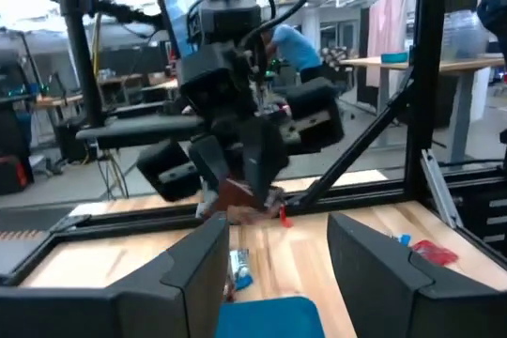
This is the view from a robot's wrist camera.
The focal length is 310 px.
How far should you strafe to line up with the red packet at (x=439, y=254)? Use a full sentence.
Measured left/right from the fingertips, the red packet at (x=439, y=254) sits 27 cm right.
So is the blue tray at (x=283, y=317) left of the fingers, or right of them? Use a full sentence.
The blue tray at (x=283, y=317) is positioned to the gripper's right.
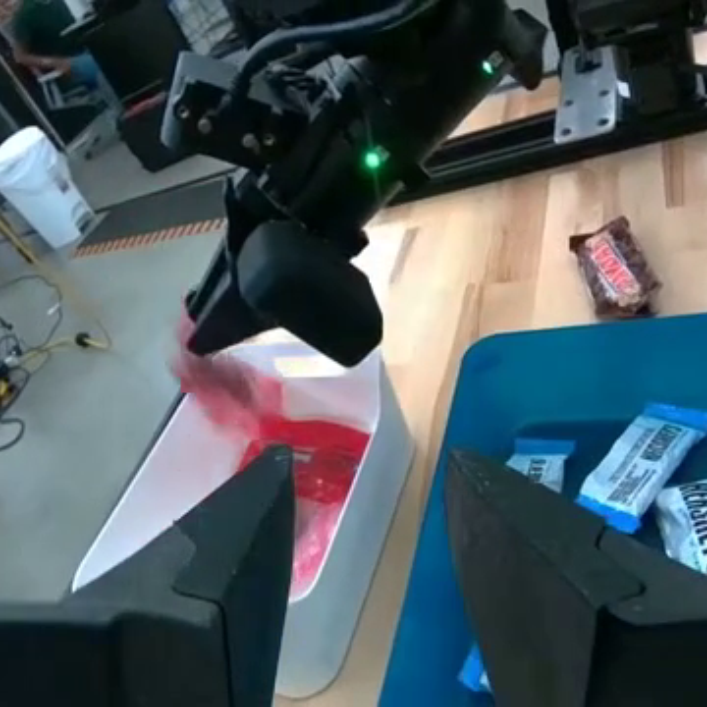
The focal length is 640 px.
How far should you strafe to line up with the dark brown candy bar? Use a full sentence.
Measured left/right from the fingertips, the dark brown candy bar sits 19 cm right.
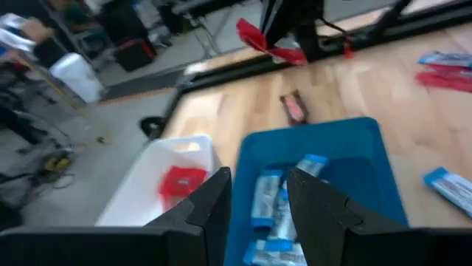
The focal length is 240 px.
How far should you strafe to line up with the blue tray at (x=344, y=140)? Use a full sentence.
Measured left/right from the fingertips, the blue tray sits 14 cm right.
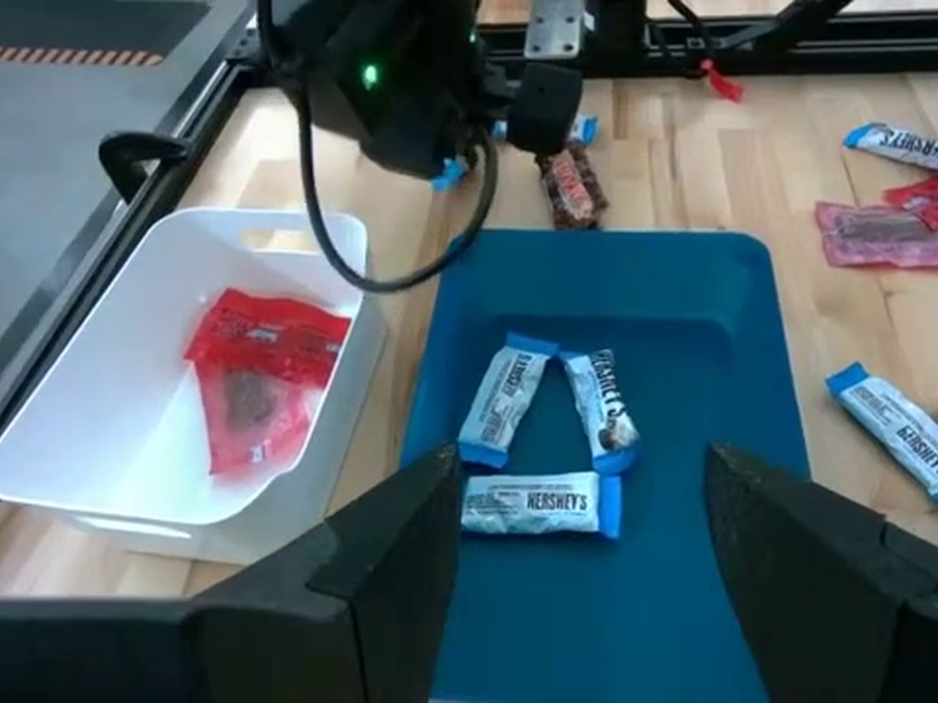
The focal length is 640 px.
How far should you strafe to line up with the blue tray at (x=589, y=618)? Use a full sentence.
Measured left/right from the fingertips, the blue tray sits 2 cm right.
